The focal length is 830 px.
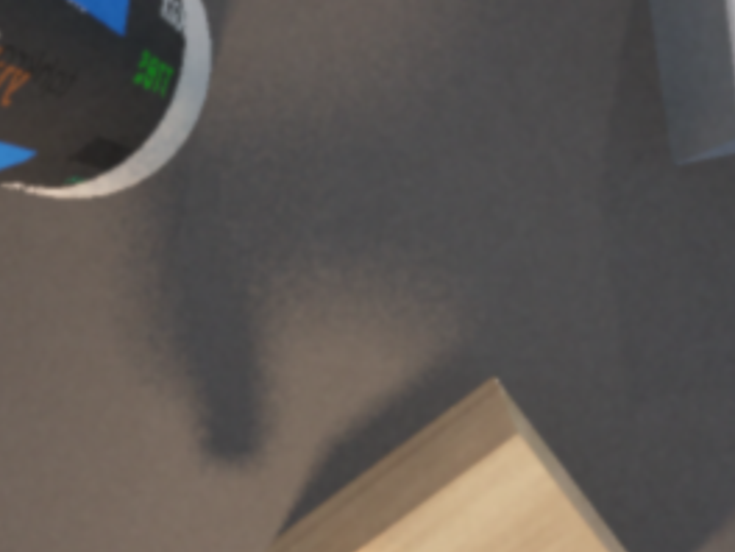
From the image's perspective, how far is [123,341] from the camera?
0.171 metres

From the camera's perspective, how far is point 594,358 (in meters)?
0.162

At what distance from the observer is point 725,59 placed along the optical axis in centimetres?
12.4

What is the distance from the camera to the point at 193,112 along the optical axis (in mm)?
165

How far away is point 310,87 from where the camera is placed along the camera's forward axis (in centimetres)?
16.6

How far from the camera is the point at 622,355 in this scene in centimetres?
16.1

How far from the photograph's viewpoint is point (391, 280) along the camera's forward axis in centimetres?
16.5
